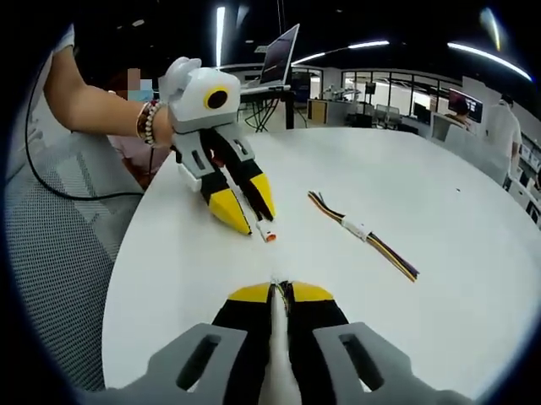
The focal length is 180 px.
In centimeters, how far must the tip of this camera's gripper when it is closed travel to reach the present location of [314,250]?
3.8

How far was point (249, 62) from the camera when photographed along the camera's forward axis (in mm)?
4642

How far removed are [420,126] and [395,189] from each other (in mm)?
4242

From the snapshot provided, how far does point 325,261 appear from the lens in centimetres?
14.2

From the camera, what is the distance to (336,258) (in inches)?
5.67

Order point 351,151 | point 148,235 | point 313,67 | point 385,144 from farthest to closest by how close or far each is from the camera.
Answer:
point 313,67 > point 385,144 > point 351,151 > point 148,235

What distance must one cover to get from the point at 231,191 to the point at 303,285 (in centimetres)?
10.8

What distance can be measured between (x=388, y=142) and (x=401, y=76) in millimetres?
5730

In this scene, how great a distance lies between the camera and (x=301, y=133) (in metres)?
0.519

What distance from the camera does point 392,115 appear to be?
141.93 inches

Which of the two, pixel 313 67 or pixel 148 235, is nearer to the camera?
pixel 148 235

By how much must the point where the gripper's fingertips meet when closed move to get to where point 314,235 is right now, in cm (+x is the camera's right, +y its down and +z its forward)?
(2.5, -2.6, 4.0)

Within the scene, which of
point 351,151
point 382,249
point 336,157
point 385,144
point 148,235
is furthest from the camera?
point 385,144

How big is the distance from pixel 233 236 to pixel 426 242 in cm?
21.2

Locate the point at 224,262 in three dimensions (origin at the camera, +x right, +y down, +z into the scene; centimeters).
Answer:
(-4.5, 5.0, 14.5)

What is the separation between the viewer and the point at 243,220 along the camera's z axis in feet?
0.546

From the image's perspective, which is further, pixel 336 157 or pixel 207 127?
pixel 336 157

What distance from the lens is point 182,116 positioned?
0.473 ft

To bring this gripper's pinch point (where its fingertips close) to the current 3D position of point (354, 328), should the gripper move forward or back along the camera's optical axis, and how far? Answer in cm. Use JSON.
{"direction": "back", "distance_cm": 7.5}

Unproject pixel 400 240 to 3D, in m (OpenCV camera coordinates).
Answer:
(0.129, 0.037, 0.153)

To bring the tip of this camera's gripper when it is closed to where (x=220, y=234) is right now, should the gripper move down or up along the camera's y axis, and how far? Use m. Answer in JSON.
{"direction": "up", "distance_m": 0.025}

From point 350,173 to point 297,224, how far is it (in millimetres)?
160

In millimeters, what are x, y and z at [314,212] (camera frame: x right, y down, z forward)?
(42, 8, 198)

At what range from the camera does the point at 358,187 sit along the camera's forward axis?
24.2 cm

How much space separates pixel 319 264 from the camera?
14.1 centimetres

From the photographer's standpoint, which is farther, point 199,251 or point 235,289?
point 199,251

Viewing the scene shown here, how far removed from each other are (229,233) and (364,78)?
269.07 inches
